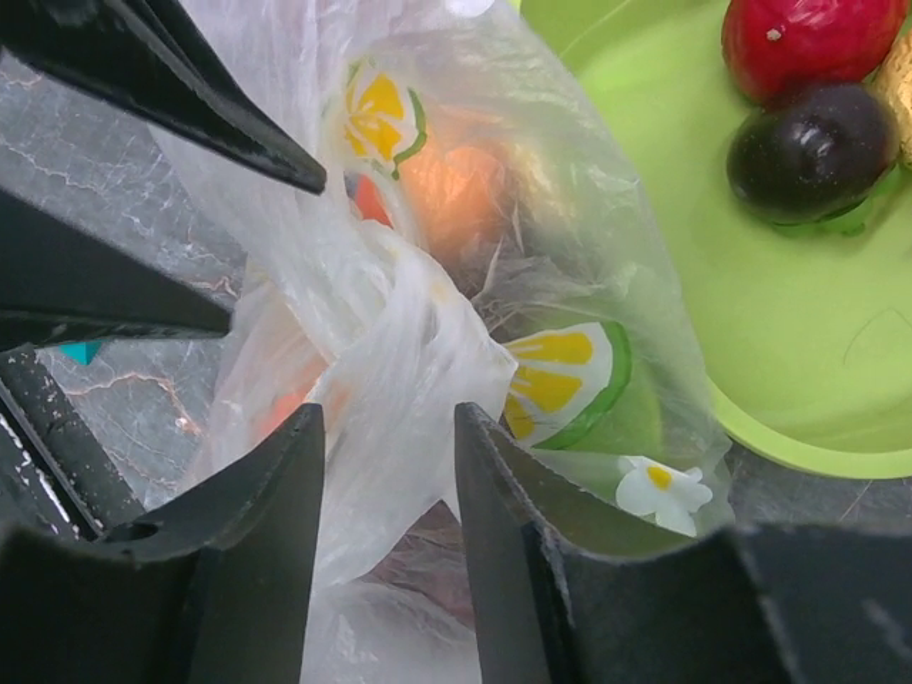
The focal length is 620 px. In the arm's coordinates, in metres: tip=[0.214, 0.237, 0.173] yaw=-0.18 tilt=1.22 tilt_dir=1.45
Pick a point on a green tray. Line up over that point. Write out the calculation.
Green tray: pixel (848, 324)
Where the gripper would land: (389, 415)
Error right in the image ~ 0.191 m
Error up in the image ~ 0.071 m
Image right, in the arm's axes = (cos(yaw), sin(yaw)) = (cos(-0.18), sin(-0.18)) = (0.984, -0.179)
Image up, in the arm's axes = (-sin(yaw), cos(yaw)) = (0.179, 0.984)
Move = error right * image right + error up * image up = 0.191 * (0.984, -0.179) + 0.071 * (0.179, 0.984) = (0.201, 0.036) m
Goal = tip + move = (0.214, 0.237) + (0.201, 0.036) = (0.415, 0.273) m
Distance to move = sqrt(0.201**2 + 0.036**2) = 0.204 m
Lined up before moving (within 0.02 m)? 0.204 >= 0.02, so no
